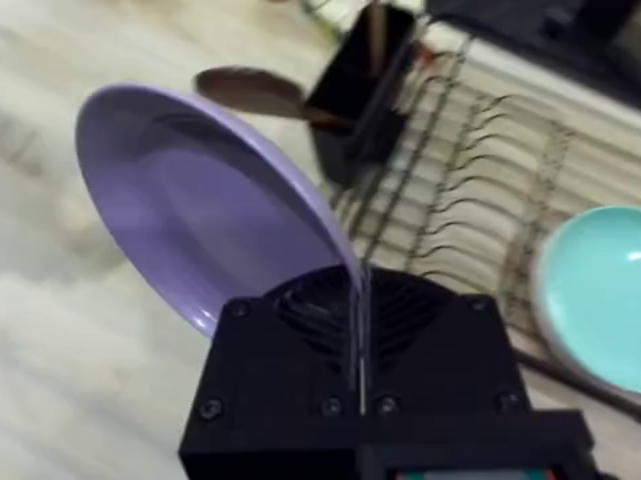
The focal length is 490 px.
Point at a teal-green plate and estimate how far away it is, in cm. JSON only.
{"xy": [640, 299], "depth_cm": 46.6}
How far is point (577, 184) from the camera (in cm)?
55.5
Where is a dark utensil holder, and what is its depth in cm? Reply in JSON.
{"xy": [355, 92], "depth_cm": 47.5}
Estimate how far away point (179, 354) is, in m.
0.46
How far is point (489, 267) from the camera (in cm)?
51.2
